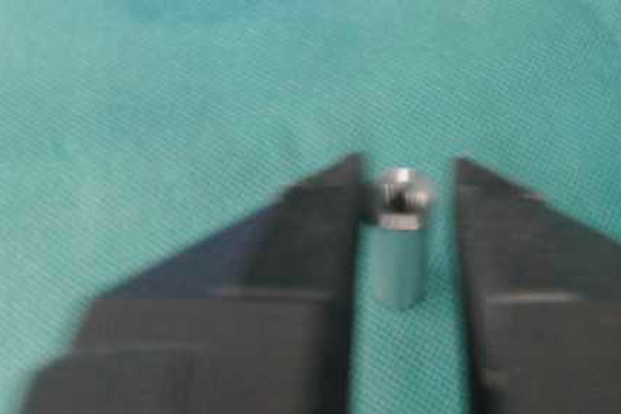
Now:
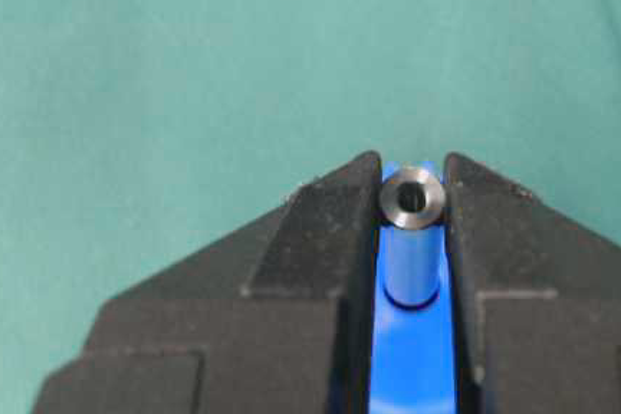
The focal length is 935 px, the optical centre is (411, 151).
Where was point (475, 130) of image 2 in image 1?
out of view
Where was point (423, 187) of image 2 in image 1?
moved
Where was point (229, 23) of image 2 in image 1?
out of view
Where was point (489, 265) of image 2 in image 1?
on the gripper
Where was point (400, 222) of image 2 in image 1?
moved
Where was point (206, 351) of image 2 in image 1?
on the gripper
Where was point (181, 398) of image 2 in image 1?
on the gripper
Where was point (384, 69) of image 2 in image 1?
out of view
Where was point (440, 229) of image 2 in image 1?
moved
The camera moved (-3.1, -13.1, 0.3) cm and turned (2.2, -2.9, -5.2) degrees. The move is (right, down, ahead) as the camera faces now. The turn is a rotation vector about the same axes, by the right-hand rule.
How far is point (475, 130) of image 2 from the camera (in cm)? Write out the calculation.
Same point in image 1: out of view, so can't triangulate
Depth ≈ 29.1 cm
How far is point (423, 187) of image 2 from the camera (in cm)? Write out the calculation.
Same point in image 1: it moved, so can't triangulate
Depth ≈ 14.4 cm
